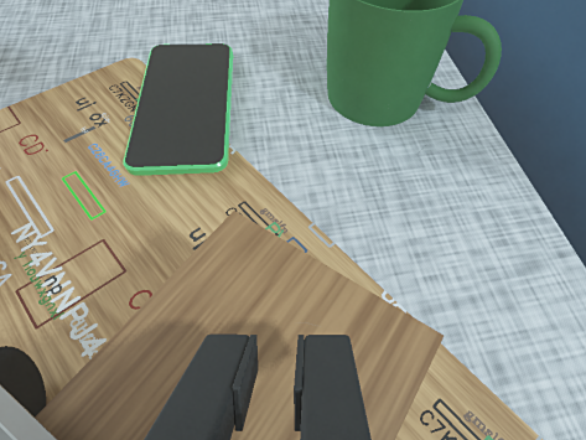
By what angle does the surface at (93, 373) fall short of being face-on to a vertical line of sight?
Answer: ~0°
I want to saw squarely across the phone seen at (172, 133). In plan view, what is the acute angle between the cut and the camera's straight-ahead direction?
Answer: ~87°
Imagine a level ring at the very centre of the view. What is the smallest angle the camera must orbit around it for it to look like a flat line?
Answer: ~55°
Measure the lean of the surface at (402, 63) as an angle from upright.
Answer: ~1°
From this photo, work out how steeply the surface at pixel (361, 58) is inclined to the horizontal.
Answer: ~89°
